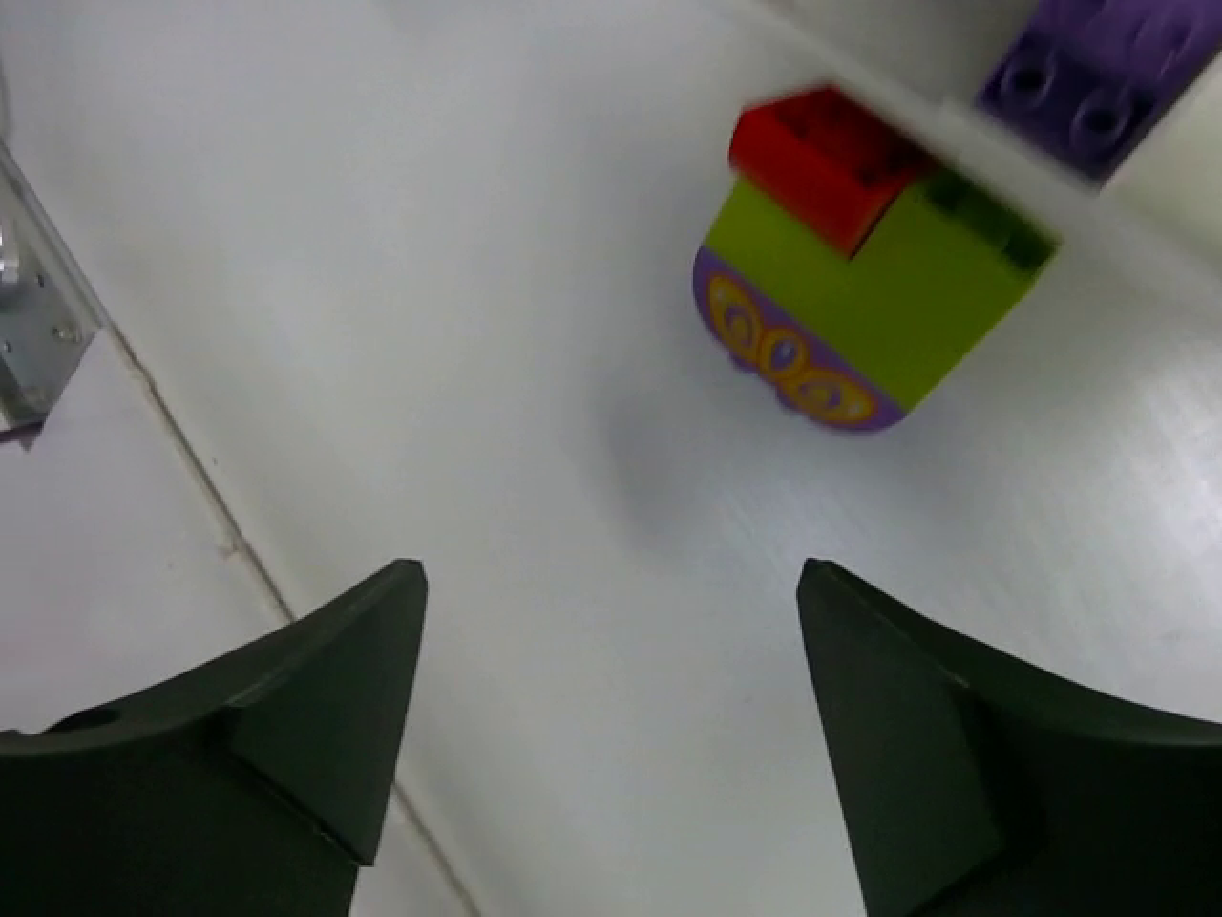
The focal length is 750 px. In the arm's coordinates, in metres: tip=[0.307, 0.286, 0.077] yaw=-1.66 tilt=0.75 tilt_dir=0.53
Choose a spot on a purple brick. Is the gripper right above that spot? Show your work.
Purple brick: pixel (1093, 75)
Where the gripper would land: (756, 467)
Error right in the picture ≈ 0.074 m
Error up in the picture ≈ 0.095 m
Picture right, in the arm's axes = (cos(yaw), sin(yaw)) = (cos(-1.66), sin(-1.66)) = (-0.089, -0.996)
Picture up, in the arm's axes = (-sin(yaw), cos(yaw)) = (0.996, -0.089)
Move = error right × picture right + error up × picture up = 0.074 × (-0.089, -0.996) + 0.095 × (0.996, -0.089) = (0.088, -0.082) m
Target = tip + move = (0.307, 0.286) + (0.088, -0.082) = (0.395, 0.204) m
Length of the move = √(0.088² + (-0.082)²) = 0.120 m
Lined up (within 0.02 m)? 0.120 ≥ 0.02, so no
